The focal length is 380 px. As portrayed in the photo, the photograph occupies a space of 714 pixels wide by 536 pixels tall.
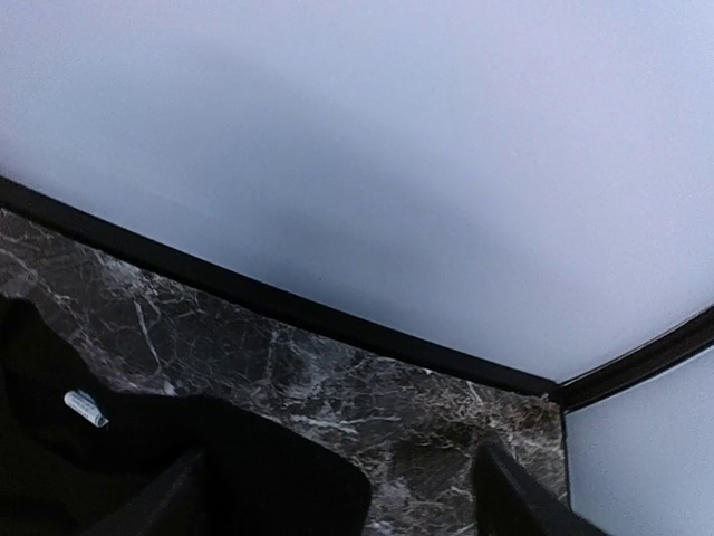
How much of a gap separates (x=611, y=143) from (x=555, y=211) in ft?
0.192

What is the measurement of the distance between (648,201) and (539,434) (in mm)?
242

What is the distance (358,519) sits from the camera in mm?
205

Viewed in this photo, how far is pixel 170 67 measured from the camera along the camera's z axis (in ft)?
0.536

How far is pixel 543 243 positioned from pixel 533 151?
0.078 metres

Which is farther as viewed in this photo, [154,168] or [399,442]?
[399,442]

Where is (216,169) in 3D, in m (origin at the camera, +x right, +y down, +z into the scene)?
(-0.077, -0.059, 0.212)

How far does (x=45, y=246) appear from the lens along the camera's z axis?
20.2cm

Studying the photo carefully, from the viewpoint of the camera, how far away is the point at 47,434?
14.5cm

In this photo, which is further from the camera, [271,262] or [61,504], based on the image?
[271,262]

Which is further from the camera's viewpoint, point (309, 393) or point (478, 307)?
point (478, 307)

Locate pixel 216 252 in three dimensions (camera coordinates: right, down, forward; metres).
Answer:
(-0.094, -0.012, 0.267)

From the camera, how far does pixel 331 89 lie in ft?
0.566

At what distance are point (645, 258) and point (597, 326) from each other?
0.325 ft

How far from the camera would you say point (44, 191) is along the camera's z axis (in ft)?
0.743

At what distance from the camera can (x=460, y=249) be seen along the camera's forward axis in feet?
0.819

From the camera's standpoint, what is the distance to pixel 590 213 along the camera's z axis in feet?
0.701

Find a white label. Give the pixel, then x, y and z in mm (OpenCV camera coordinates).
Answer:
(85, 409), at (-140, 75, 163)
